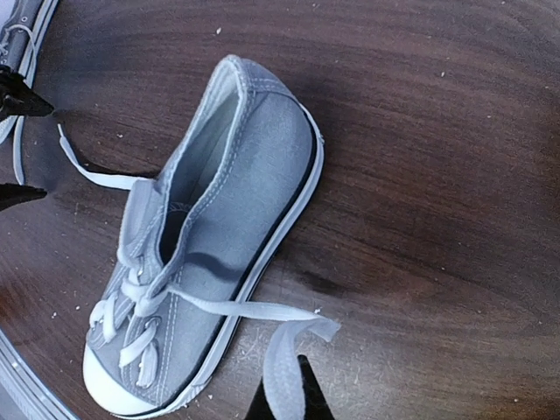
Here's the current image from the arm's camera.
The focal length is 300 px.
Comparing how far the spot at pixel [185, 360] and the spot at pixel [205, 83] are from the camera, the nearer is the spot at pixel [185, 360].
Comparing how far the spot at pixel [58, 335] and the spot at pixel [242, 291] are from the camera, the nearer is the spot at pixel [242, 291].
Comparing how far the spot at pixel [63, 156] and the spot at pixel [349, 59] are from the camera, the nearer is the spot at pixel [349, 59].
